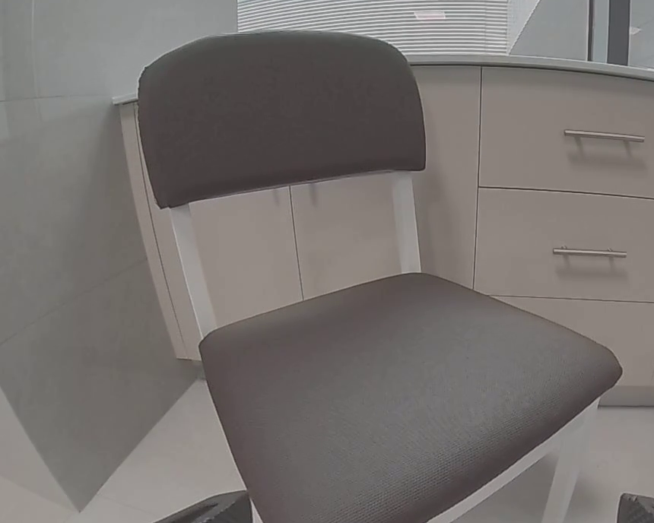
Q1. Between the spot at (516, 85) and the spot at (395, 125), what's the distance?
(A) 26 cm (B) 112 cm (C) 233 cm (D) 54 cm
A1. A

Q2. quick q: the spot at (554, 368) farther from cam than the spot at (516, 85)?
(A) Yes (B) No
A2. B

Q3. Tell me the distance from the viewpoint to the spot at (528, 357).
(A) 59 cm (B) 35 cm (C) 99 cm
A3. B

